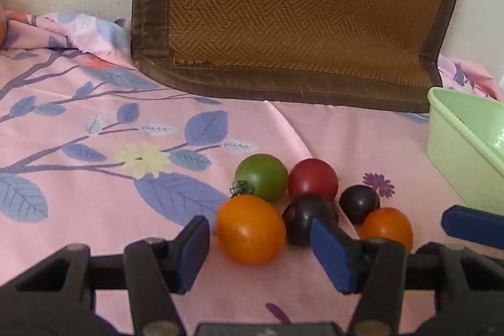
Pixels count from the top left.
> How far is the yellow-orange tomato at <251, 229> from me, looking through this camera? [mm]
152
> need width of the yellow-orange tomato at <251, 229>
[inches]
1.2
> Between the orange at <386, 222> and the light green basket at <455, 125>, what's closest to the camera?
orange
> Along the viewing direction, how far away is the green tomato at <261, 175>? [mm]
186
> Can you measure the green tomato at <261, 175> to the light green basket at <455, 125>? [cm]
16.7
